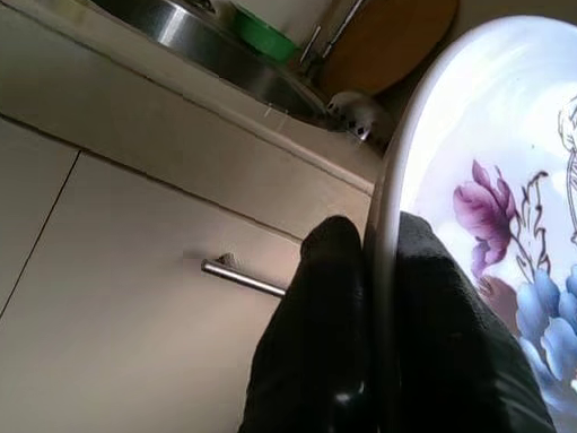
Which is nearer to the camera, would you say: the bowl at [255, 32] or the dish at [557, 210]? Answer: The dish
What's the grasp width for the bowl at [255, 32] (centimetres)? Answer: 4.6 centimetres
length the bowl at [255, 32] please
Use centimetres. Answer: 12.2 centimetres
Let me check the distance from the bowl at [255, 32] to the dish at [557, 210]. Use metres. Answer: 0.728 metres
